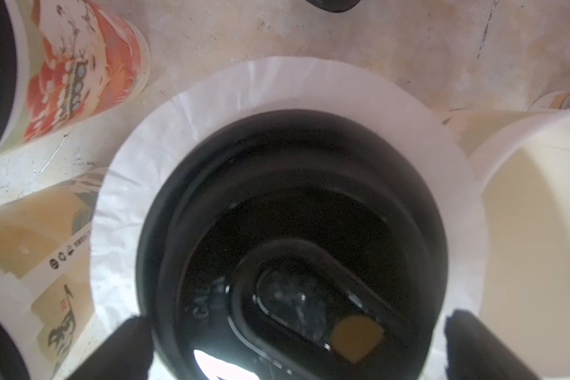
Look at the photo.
the black lid located at <291, 264> vertical misalignment, end effector frame = up 2.0cm
tool tip to the black lid located at <291, 264> along axis = 0.7cm
